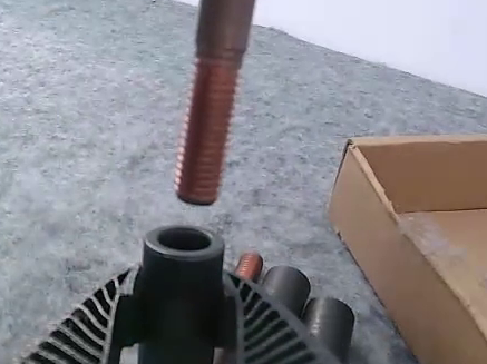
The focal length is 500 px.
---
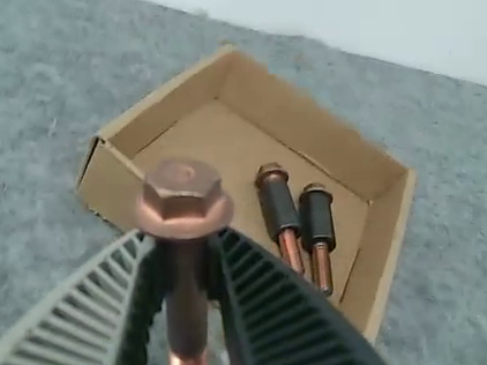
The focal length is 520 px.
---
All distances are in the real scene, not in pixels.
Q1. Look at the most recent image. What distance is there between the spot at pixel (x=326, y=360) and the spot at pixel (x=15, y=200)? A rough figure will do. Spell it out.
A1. Nine inches.

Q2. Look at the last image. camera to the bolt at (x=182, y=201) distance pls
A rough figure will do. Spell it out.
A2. Four inches.

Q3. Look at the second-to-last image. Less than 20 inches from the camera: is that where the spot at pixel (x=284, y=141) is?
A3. Yes.

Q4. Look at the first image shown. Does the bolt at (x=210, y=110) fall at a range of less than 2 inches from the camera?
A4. No.

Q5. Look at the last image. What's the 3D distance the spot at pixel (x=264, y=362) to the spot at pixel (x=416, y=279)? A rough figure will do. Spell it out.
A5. Eleven inches.

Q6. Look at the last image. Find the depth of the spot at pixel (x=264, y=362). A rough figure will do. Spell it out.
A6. Three inches.

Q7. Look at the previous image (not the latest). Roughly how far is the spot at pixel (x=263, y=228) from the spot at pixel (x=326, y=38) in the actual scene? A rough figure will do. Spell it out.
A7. Twelve inches.

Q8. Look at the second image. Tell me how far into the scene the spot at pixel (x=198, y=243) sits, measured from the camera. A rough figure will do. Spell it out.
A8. Five inches.

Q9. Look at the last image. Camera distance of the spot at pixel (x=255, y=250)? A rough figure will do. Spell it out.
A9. Five inches.

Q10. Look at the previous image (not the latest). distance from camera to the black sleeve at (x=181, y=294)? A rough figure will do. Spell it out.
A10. Four inches.

